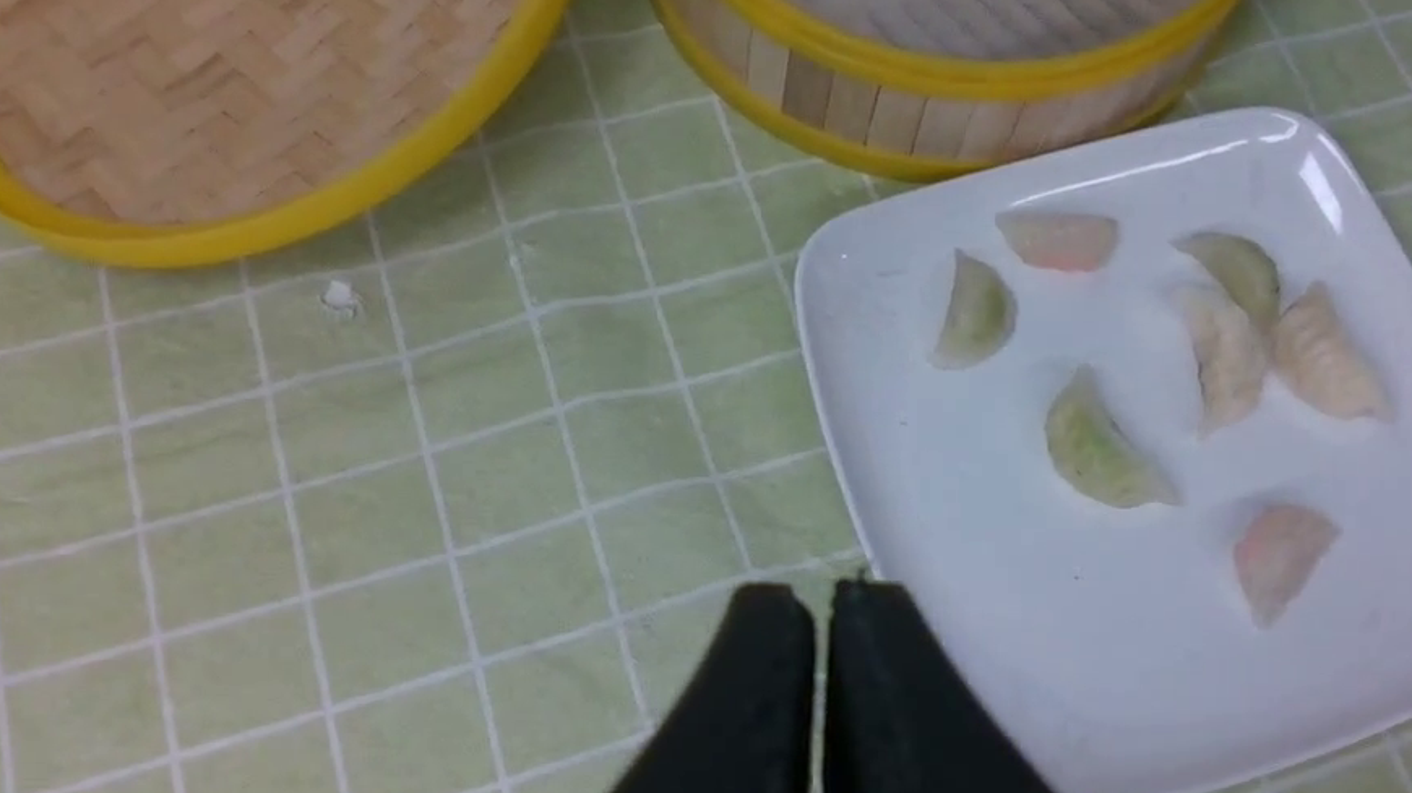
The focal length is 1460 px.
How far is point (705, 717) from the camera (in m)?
0.092
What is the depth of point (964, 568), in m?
0.508
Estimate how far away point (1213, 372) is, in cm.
54.2
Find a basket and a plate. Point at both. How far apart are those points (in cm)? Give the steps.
Basket: at (921, 111), depth: about 54.5 cm
Plate: at (1158, 702), depth: about 49.3 cm
Difference across the image: about 22.0 cm
Depth difference = 54.5 - 49.3 = 5.2 cm
Straight-line distance = sqrt(difference across the image^2 + depth difference^2) = sqrt(22.0^2 + 5.2^2) = 22.6 cm
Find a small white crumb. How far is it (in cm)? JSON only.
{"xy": [343, 302], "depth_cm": 53.9}
